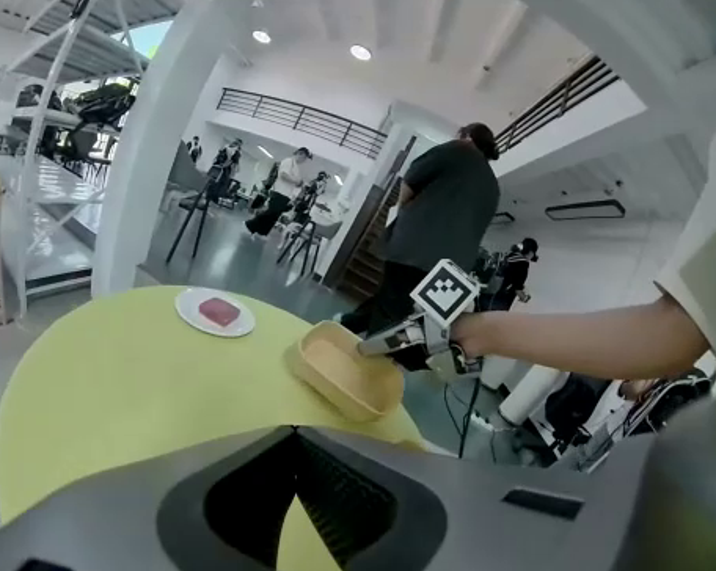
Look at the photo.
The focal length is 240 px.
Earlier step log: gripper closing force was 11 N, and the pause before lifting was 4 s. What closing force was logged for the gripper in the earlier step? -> The logged gripper closing force was 11 N.
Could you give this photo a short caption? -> Gripper work at a yellow-green table
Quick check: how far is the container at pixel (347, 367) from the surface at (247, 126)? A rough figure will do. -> 743 centimeters.
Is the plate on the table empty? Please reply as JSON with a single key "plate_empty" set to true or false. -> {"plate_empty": false}
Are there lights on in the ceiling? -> Yes, they are on.
